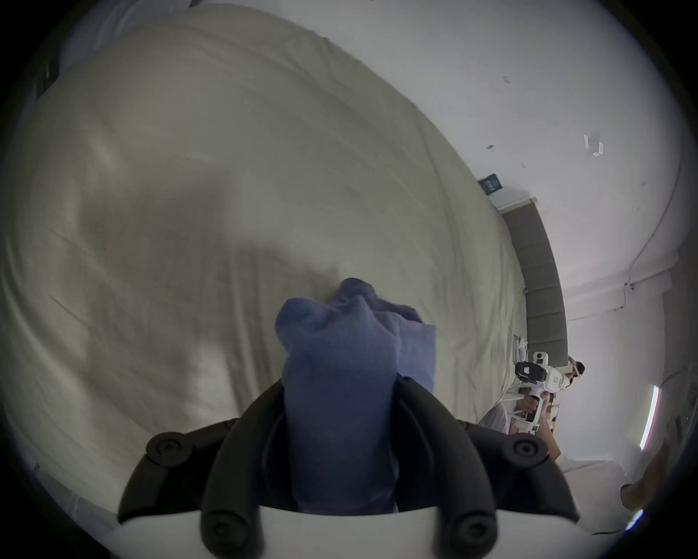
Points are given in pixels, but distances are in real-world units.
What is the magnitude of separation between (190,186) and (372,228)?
7.33 inches

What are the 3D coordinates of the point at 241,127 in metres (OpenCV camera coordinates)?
(-0.104, -0.148, 0.147)

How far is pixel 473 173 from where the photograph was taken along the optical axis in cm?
105.0

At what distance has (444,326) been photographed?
0.978ft

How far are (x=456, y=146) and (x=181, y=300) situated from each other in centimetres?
129.7

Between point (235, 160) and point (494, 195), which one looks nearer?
point (235, 160)

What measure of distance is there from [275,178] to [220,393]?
17.6 centimetres

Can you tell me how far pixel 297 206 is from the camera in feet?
0.570

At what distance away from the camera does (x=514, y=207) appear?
3.834ft

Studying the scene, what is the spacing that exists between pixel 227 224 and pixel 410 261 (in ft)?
0.717

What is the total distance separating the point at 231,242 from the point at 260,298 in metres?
0.046

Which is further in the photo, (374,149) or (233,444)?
(374,149)

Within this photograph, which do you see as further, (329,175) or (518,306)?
(518,306)

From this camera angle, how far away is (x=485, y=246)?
23.90 inches

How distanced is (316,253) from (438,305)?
21.3 cm

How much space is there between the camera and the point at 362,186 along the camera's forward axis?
0.236 m

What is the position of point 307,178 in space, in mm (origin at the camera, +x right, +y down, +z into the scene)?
(-41, -100, 186)

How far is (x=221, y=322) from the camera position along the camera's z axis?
4.64 inches

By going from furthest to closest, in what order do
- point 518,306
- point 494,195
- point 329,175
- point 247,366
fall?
point 494,195
point 518,306
point 329,175
point 247,366

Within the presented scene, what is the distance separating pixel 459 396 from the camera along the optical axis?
30.8 centimetres

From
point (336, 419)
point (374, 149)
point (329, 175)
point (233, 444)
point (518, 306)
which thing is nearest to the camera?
point (233, 444)

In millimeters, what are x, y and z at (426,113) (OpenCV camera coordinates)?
(371, -803, 740)

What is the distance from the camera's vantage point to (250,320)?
0.431ft
